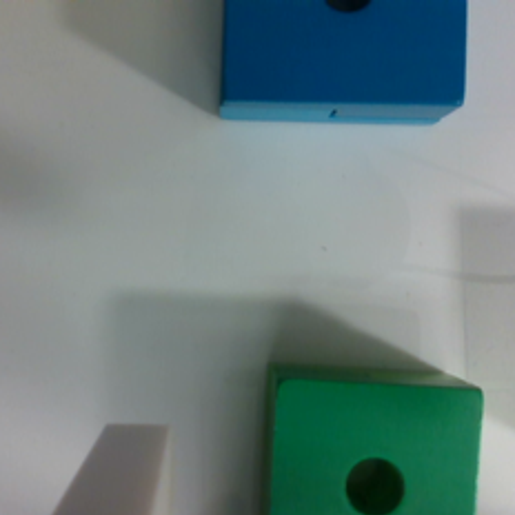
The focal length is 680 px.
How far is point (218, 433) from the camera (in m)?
0.23
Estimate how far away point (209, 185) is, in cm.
22.8
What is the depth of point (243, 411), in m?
0.23
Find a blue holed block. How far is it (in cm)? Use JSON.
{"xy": [305, 61], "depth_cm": 19.9}
